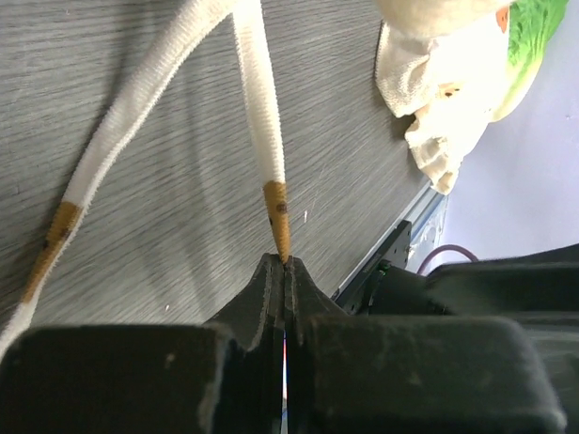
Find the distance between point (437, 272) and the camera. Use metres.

0.150 meters

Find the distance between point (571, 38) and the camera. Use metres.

0.430 meters

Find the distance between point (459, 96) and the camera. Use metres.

0.307 meters

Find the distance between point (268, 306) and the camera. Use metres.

0.093 meters

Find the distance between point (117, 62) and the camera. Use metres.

0.120 meters

